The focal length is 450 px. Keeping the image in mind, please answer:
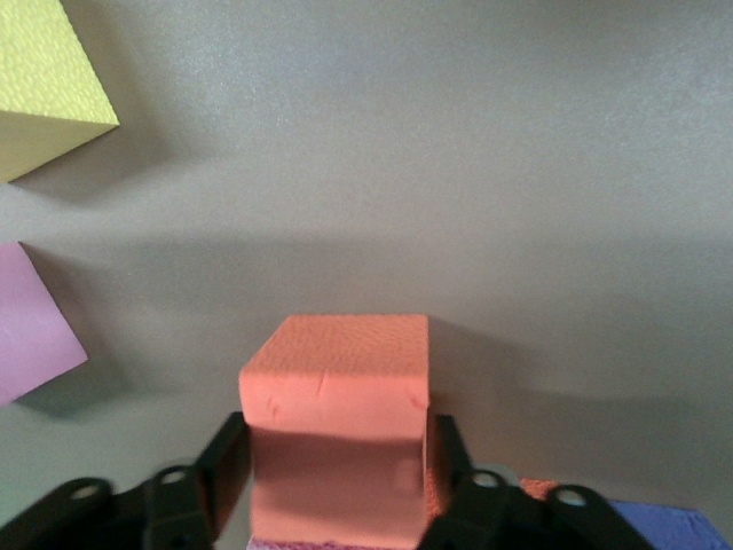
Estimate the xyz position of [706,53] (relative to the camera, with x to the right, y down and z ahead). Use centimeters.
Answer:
(11.5, -7.8, 15.1)

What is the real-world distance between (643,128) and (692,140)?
1.8 cm

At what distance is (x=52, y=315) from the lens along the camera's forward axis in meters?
0.20

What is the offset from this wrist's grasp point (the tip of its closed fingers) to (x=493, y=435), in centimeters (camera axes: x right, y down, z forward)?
(6.5, 0.7, 3.1)

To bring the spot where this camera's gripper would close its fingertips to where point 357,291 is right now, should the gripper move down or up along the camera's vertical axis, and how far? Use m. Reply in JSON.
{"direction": "up", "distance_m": 0.057}

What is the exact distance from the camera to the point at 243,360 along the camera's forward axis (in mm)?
201

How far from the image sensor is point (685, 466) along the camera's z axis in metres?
0.19

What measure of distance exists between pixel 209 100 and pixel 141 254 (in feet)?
0.24

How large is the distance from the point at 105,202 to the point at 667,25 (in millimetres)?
226

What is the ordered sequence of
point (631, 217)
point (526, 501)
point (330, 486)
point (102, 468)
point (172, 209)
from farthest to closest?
point (102, 468), point (172, 209), point (631, 217), point (330, 486), point (526, 501)

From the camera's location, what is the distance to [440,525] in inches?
3.49

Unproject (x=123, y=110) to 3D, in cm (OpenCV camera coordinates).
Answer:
(-10.1, -7.0, 18.1)

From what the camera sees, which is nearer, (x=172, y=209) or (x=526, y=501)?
(x=526, y=501)

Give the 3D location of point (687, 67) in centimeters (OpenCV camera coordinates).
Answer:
(11.0, -7.4, 15.3)

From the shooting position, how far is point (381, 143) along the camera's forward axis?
0.17m

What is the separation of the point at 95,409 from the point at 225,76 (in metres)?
0.17

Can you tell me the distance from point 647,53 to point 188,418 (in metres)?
0.24

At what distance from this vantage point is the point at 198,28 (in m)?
0.17

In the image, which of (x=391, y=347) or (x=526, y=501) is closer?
(x=526, y=501)

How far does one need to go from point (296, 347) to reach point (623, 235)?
0.13 m

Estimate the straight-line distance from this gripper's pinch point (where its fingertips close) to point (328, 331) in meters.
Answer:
0.04

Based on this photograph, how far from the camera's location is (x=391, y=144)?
171 millimetres

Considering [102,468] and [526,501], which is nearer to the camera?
[526,501]

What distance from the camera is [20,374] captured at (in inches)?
7.00

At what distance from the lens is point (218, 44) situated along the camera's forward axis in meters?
0.17

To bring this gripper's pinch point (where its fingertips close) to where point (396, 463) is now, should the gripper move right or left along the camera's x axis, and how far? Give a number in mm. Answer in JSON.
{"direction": "right", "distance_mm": 19}

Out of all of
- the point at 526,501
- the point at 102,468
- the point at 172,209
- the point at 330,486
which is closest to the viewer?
the point at 526,501
